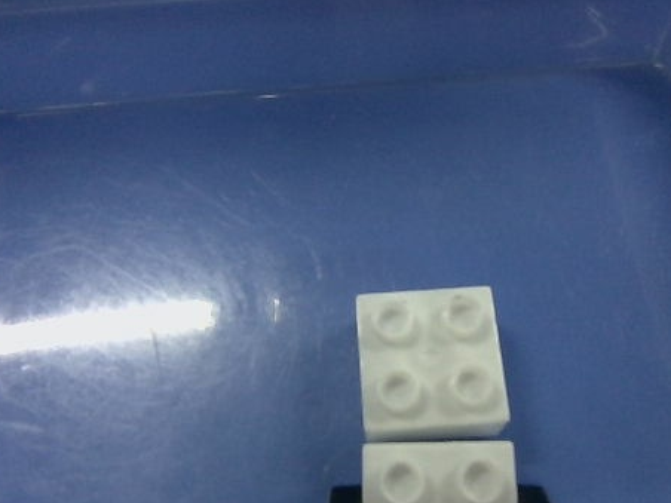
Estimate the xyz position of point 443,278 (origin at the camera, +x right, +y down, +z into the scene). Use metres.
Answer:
(0.028, 0.007, 0.181)

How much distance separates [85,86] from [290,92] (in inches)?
2.32

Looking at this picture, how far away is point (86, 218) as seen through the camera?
0.642 feet

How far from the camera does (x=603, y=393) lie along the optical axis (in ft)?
0.54

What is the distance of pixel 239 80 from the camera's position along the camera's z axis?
0.21 metres

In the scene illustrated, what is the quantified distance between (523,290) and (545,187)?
0.03 meters

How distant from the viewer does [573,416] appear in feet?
0.54

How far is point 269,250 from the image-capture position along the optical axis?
0.19m

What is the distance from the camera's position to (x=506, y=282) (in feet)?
0.59

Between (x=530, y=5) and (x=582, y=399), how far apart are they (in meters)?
0.11

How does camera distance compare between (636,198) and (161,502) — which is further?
(636,198)

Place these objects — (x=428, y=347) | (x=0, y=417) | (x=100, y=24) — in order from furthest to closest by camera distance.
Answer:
(x=100, y=24)
(x=0, y=417)
(x=428, y=347)

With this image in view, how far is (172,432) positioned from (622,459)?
0.11m

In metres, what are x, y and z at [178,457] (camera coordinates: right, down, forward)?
(-0.037, 0.049, 0.166)

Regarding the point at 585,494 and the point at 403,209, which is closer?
the point at 585,494

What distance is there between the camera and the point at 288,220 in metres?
0.19

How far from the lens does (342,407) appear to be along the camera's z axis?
0.552ft

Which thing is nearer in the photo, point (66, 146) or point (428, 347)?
point (428, 347)

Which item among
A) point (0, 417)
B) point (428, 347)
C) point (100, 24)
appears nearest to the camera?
point (428, 347)

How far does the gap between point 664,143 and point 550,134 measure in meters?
0.03

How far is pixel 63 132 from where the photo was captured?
20.8 centimetres

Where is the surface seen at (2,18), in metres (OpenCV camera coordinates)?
(-0.088, -0.062, 0.192)

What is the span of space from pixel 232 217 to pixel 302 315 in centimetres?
3.5
